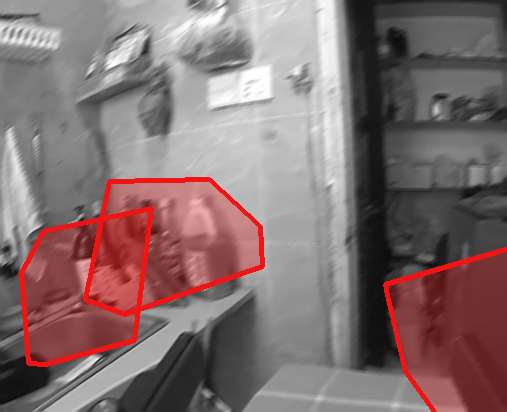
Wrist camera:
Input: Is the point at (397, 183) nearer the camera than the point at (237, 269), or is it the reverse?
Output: point at (237, 269)
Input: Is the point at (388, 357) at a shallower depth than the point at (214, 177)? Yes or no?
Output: no
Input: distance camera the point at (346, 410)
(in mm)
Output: 368
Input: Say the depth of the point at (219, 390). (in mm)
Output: 993
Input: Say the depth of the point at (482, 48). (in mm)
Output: 1519
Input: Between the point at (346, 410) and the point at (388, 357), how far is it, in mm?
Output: 1474
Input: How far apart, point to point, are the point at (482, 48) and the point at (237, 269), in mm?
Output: 1813
